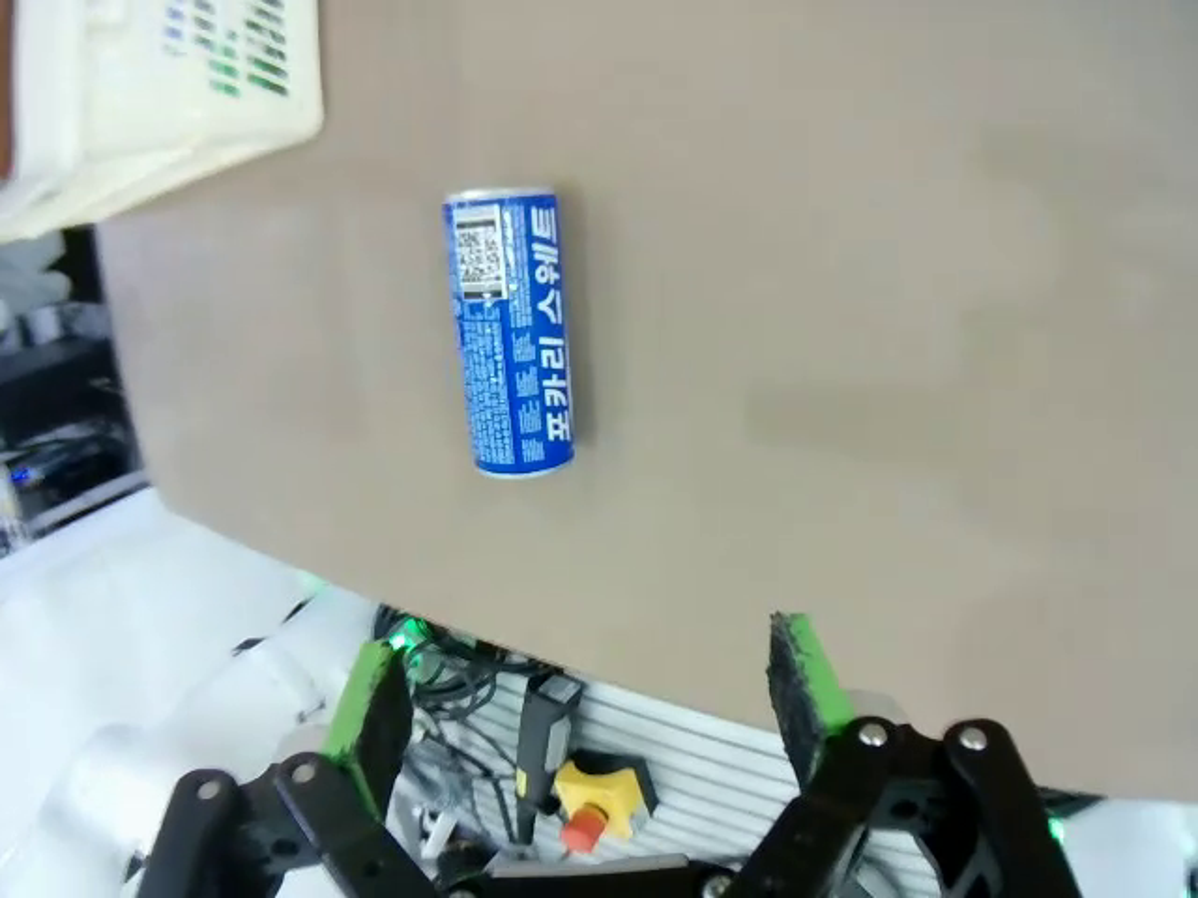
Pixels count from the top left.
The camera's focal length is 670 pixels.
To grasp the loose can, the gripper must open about 53 mm.
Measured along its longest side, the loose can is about 138 mm.
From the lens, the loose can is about 304 mm away.
